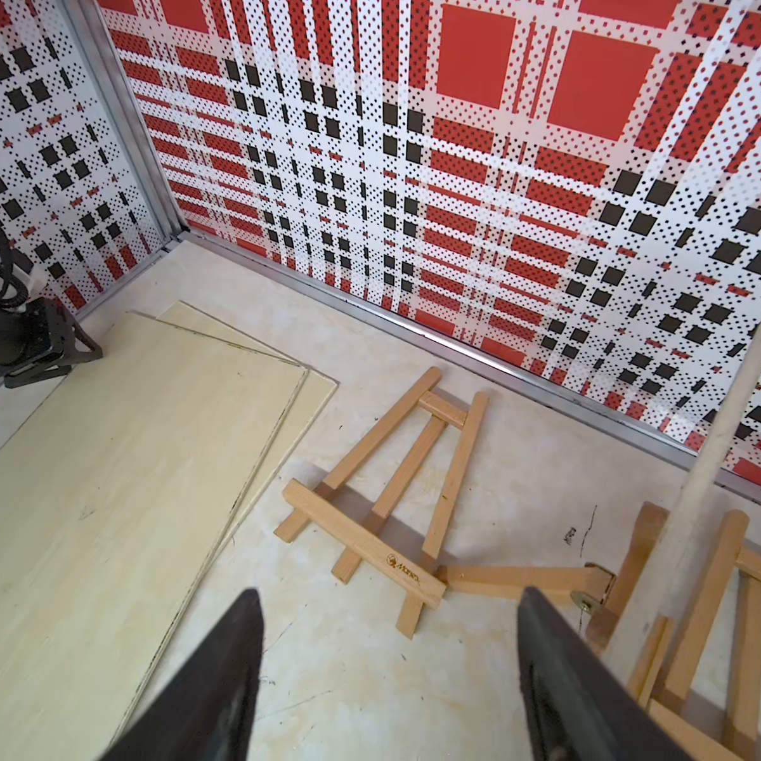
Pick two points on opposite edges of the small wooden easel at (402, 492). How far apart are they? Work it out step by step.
Actual size ≈ 26.7 cm
Edges: (337, 577), (481, 392)
Size in the image = √((481 - 337)² + (577 - 392)²) = 234 px
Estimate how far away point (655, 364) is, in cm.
53.9
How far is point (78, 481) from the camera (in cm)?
49.3
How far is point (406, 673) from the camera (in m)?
0.41
